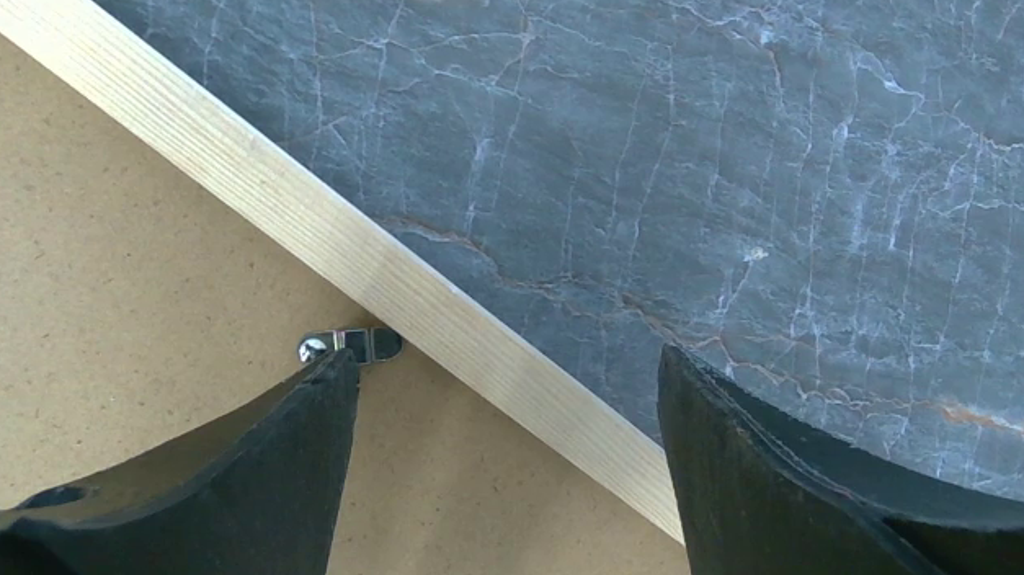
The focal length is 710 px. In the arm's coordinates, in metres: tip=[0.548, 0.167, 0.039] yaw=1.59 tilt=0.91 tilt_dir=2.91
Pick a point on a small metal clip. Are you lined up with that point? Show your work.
Small metal clip: at (378, 343)
Where the gripper would land if lowered vertically: (494, 356)
Offset right in the image ≈ -0.025 m
Offset up in the image ≈ 0.002 m
Image right, in the arm's axes = (cos(yaw), sin(yaw)) = (cos(1.59), sin(1.59)) = (-0.019, 1.000)
Image up, in the arm's axes = (-sin(yaw), cos(yaw)) = (-1.000, -0.019)
Move = offset right × image right + offset up × image up = -0.025 × (-0.019, 1.000) + 0.002 × (-1.000, -0.019) = (-0.002, -0.025) m
Target = tip + move = (0.548, 0.167) + (-0.002, -0.025) = (0.546, 0.142) m
Length of the move = √((-0.002)² + (-0.025)²) = 0.025 m
Lined up (within 0.02 m)? 0.025 ≥ 0.02, so no
